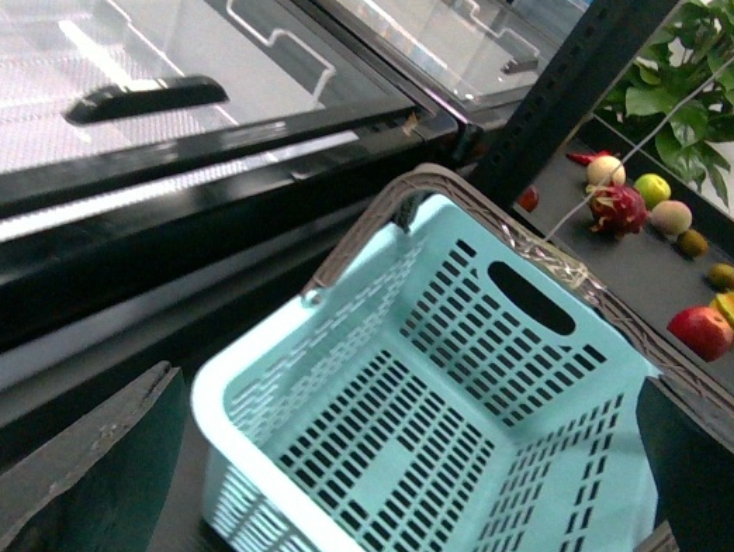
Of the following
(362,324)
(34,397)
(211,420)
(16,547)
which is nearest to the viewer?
(16,547)

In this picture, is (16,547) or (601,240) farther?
(601,240)

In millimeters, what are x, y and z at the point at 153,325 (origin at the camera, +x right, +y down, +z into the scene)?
(-188, 44, 491)

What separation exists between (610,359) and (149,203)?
18.30 inches

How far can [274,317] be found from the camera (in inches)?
14.88

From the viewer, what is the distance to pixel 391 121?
0.797m

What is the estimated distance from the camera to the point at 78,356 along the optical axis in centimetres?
44.1

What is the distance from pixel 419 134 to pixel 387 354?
0.986ft

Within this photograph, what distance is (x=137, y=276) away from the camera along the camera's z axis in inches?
18.29

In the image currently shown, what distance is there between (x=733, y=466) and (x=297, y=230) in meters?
0.600

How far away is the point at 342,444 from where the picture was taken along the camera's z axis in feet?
1.839

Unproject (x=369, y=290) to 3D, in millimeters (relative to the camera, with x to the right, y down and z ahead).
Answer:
(2, 13, 501)

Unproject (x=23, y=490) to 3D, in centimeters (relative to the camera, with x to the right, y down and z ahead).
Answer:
(-4.1, 2.6, 6.5)

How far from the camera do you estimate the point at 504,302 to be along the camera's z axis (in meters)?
0.611

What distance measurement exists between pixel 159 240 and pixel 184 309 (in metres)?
0.089

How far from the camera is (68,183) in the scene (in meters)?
0.429

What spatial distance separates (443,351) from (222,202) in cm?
31.8

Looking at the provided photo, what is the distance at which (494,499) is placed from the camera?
579 millimetres

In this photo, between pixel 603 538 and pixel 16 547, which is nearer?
pixel 16 547

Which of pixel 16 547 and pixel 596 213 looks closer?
pixel 16 547

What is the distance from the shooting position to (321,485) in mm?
519

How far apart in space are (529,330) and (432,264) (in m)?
0.126

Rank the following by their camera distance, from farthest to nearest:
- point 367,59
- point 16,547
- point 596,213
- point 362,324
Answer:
point 596,213, point 367,59, point 362,324, point 16,547
